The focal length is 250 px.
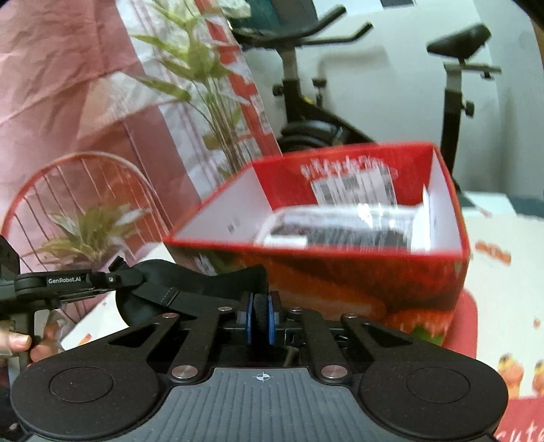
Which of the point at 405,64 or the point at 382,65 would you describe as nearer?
the point at 405,64

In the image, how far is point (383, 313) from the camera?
183mm

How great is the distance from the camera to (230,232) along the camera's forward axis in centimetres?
37.7

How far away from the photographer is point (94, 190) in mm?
444

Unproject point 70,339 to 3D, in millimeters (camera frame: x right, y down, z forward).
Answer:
(-394, 212, 382)

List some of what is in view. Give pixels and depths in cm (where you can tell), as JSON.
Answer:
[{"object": "black eye mask", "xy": [190, 286]}, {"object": "barcode label", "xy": [354, 184], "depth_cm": 35.6}, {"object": "red strawberry box", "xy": [340, 272], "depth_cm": 17.9}]

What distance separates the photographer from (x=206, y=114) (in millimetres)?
648

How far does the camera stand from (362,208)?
357 mm

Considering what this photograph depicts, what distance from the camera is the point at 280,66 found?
3.240ft

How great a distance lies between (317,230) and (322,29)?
1.726ft

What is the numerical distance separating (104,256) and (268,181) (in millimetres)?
381

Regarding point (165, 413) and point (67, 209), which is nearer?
point (165, 413)

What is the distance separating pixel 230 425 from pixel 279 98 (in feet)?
3.58

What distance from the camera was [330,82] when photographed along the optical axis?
95.8cm

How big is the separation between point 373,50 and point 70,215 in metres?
1.16

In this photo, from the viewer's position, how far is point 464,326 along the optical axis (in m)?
0.19

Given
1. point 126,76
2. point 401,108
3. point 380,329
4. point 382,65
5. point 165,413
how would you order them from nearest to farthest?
point 165,413, point 380,329, point 126,76, point 382,65, point 401,108

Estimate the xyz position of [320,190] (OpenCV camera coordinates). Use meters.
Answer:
(0.094, -0.073, 0.393)
